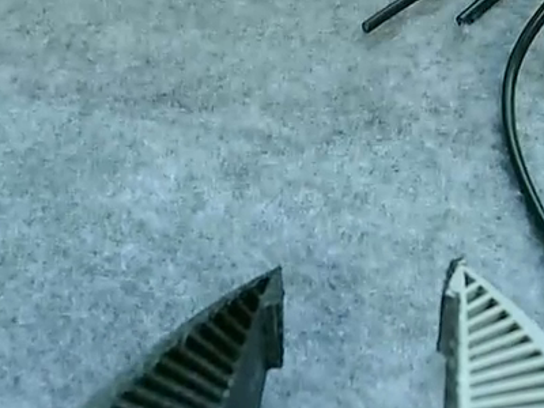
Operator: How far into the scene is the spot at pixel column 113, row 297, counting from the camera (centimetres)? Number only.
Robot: 18.2
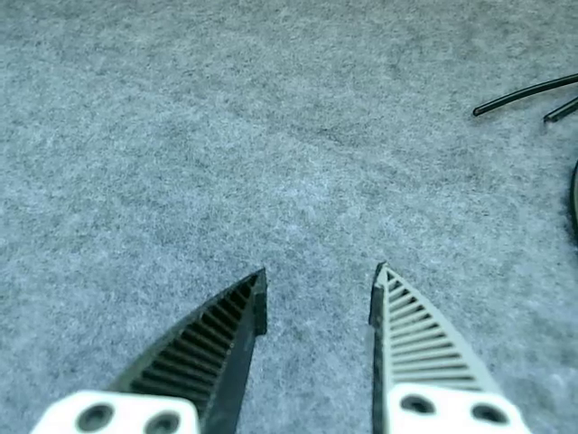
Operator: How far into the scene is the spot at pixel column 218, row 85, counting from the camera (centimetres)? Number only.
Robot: 22.8
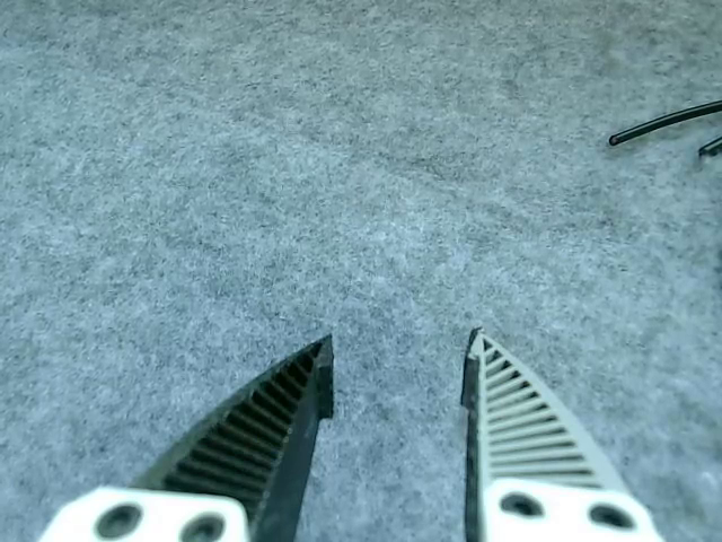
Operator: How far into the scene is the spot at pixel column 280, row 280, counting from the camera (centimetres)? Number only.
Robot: 18.7
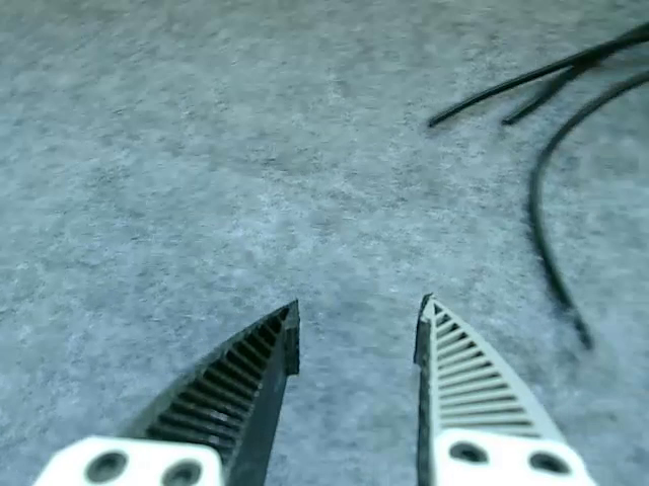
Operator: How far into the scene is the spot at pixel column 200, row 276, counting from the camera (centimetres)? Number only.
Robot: 18.4
